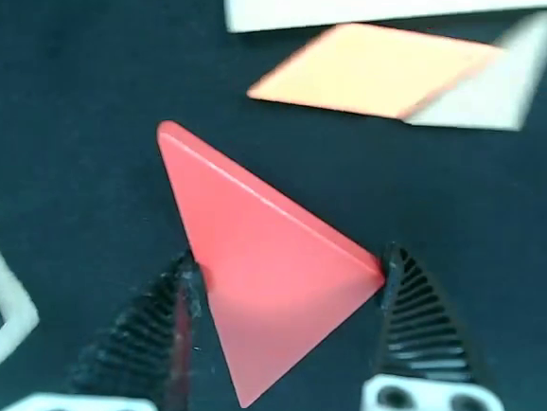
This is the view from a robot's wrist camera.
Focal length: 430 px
Euclidean distance the orange parallelogram at (370, 69) to pixel (114, 56): 0.080 m
measured depth of the orange parallelogram at (370, 69): 0.135 m
estimated depth of the tray at (398, 3): 0.131 m
camera-nearest of pixel (526, 64) and pixel (69, 310): Pixel (526, 64)
the tray at (398, 3) to pixel (202, 95) straight line: 0.067 m
extra camera distance pixel (400, 229) compared to pixel (353, 64): 0.038 m
range to pixel (488, 72): 0.141 m
